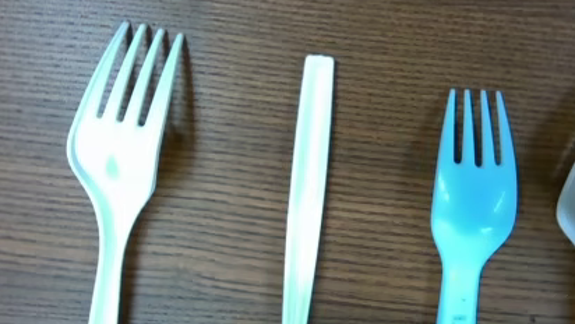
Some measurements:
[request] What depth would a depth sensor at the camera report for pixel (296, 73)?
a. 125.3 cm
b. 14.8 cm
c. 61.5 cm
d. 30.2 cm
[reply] b. 14.8 cm
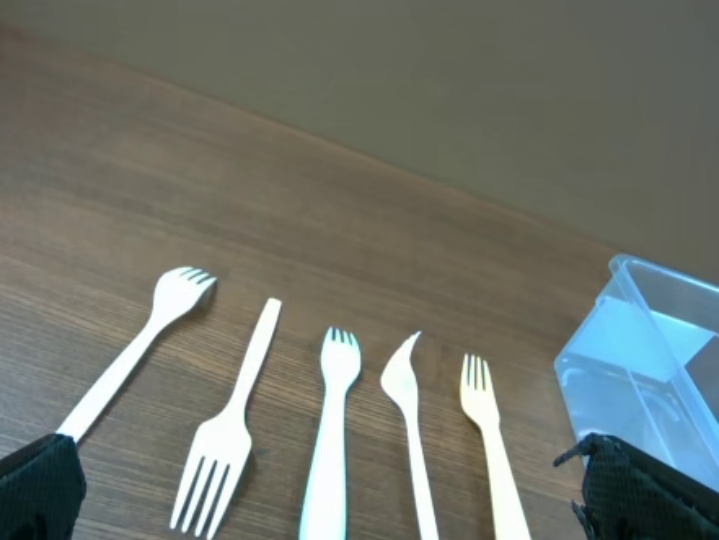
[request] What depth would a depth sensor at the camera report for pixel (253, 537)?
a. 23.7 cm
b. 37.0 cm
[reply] a. 23.7 cm
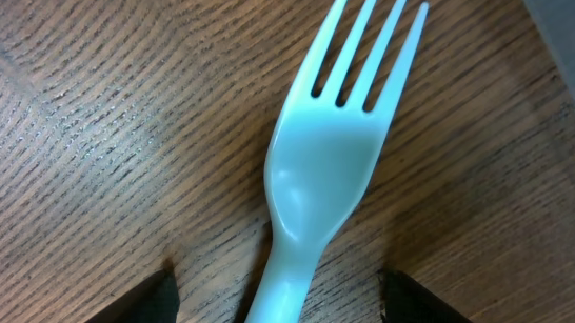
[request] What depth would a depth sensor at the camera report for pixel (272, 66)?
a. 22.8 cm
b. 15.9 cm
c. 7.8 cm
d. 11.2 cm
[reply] c. 7.8 cm
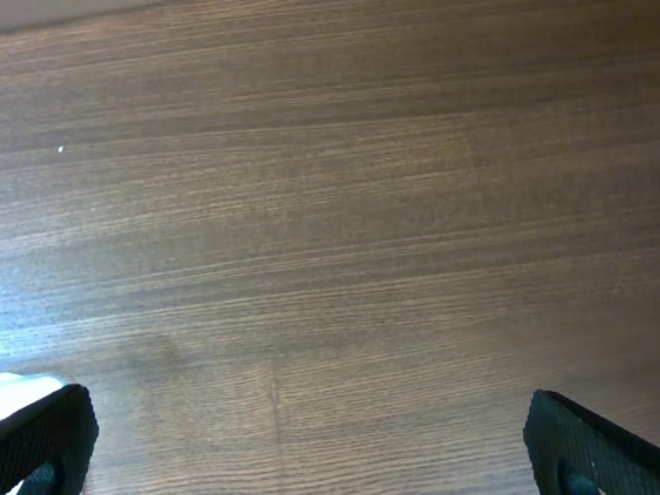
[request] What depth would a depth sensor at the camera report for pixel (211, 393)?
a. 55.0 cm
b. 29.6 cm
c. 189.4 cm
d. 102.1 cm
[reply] b. 29.6 cm
